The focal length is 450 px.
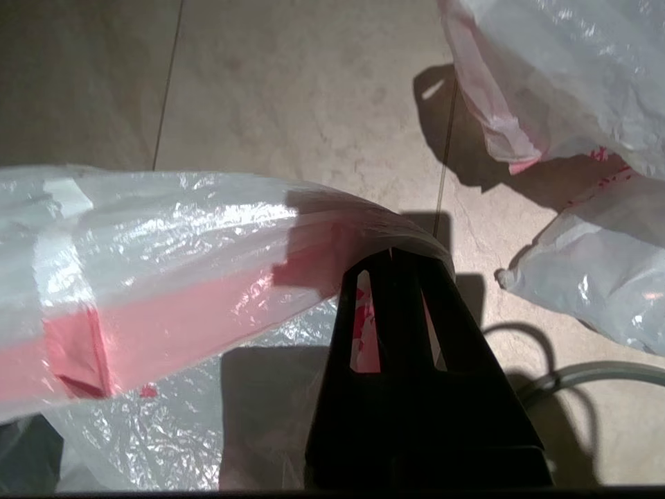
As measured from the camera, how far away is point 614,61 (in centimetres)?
14.2

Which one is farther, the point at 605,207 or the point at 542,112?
the point at 605,207

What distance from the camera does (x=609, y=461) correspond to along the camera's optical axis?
369mm

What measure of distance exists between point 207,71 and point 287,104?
0.336ft

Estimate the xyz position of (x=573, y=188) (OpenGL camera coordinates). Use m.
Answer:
(0.214, 0.054, -0.385)

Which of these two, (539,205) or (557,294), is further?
(539,205)

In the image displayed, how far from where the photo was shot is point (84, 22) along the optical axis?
21.16 inches

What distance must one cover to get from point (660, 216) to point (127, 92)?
0.529 meters

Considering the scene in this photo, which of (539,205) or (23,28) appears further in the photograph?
(23,28)

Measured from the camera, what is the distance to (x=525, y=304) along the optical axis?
15.45 inches

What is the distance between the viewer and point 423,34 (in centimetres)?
43.9

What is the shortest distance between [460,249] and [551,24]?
11.04 inches

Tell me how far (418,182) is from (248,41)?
24.2 centimetres

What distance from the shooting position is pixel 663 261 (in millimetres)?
293

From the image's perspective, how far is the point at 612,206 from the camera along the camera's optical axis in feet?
1.086

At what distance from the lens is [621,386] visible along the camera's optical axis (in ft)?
1.218

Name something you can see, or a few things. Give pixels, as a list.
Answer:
- full trash bag (658,174)

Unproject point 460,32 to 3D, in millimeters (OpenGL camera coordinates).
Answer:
(48, 81, -165)
